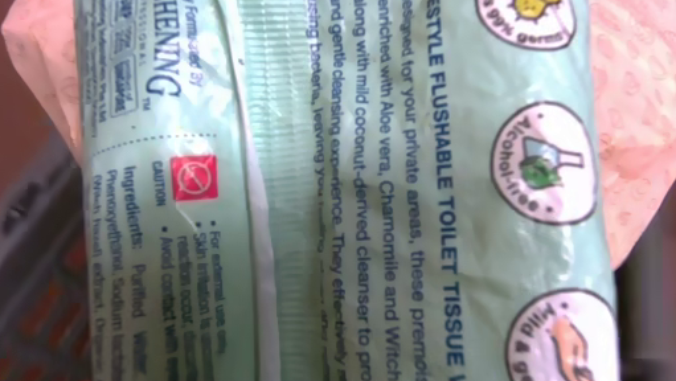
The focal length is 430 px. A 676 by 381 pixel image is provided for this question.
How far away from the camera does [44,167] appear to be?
0.206 meters

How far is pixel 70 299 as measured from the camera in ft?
0.754

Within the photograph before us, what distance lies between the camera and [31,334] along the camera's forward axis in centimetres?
21.1

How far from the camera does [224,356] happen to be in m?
0.063

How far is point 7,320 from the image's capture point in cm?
19.7

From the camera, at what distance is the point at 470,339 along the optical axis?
0.186 feet

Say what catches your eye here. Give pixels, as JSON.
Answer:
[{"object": "dark mesh basket", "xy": [1, 314]}]

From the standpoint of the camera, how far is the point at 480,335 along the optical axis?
57 mm
